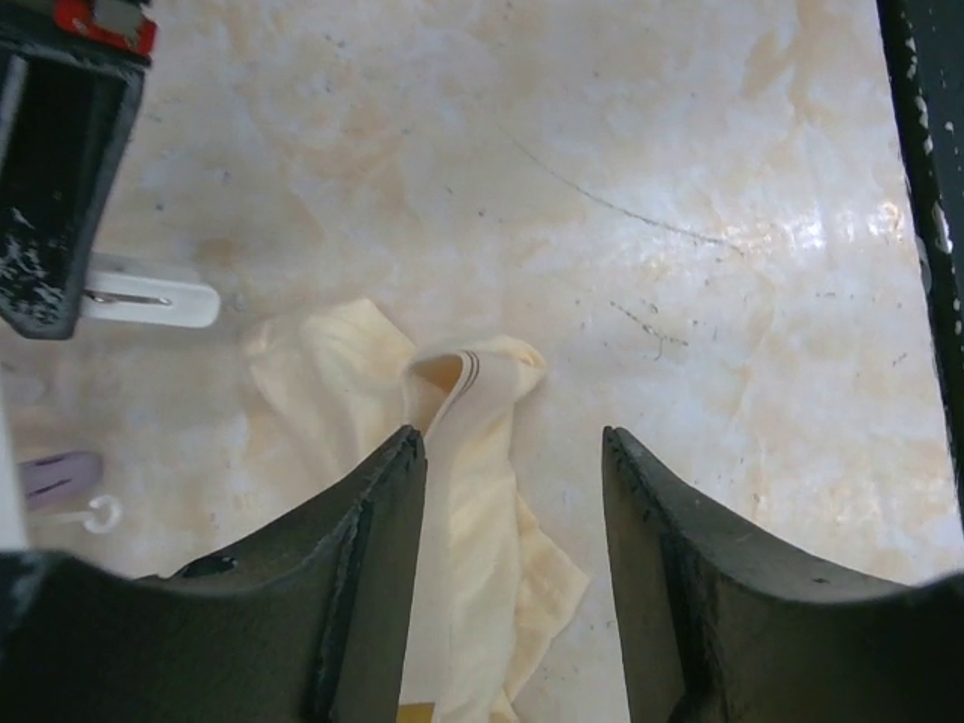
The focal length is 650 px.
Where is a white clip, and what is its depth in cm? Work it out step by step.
Position in the image: (143, 292)
Edge pixels: (148, 323), (156, 262)
Size in the image = √((156 − 148)² + (323 − 262)²) = 62 px
Physical size ≈ 2.0 cm
Depth = focal length × physical size ÷ size in the image = 650 × 2.0 ÷ 62 = 21.0 cm
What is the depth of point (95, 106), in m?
0.158
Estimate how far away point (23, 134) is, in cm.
15.4
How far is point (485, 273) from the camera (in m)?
0.257
